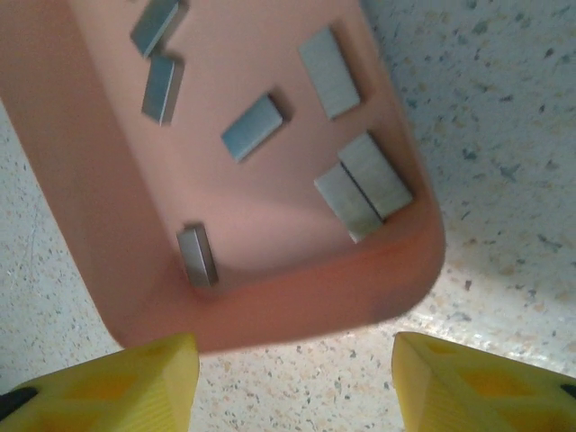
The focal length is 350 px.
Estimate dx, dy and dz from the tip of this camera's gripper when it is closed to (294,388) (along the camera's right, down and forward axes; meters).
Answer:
(0.001, 0.041, 0.065)

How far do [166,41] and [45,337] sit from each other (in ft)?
0.75

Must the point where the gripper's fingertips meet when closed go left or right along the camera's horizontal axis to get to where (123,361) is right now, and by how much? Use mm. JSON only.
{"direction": "left", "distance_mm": 37}

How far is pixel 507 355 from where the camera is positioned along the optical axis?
114mm

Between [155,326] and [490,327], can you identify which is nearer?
[490,327]

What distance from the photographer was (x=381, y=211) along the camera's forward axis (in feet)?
0.40

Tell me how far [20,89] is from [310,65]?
0.350 feet

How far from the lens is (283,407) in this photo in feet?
0.54

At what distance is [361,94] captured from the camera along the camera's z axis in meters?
0.12

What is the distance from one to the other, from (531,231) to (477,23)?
0.203 feet

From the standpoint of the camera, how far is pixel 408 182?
0.12 metres

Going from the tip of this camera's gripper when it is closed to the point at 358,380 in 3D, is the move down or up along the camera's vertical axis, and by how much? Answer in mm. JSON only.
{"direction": "down", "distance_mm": 30}

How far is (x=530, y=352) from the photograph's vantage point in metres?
0.11

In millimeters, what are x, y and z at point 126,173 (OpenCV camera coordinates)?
(-72, -21, 155)

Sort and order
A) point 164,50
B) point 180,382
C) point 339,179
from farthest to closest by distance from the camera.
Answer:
1. point 164,50
2. point 339,179
3. point 180,382

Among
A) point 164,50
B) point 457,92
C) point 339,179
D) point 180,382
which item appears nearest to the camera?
point 180,382

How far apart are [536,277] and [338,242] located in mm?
62

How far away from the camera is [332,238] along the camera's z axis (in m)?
0.13

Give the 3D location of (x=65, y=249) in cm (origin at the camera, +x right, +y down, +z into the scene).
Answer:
(-13.8, 1.8, 21.5)

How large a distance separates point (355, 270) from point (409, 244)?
2.1cm

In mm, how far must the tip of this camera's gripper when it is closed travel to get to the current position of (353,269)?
42

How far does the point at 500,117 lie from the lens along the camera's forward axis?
10.1 cm

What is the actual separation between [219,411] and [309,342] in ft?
0.25

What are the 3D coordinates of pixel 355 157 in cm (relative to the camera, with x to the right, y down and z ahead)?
(2.2, -2.1, 12.1)

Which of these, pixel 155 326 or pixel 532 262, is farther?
pixel 155 326

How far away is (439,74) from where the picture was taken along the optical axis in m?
0.10

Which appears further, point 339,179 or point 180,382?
point 339,179
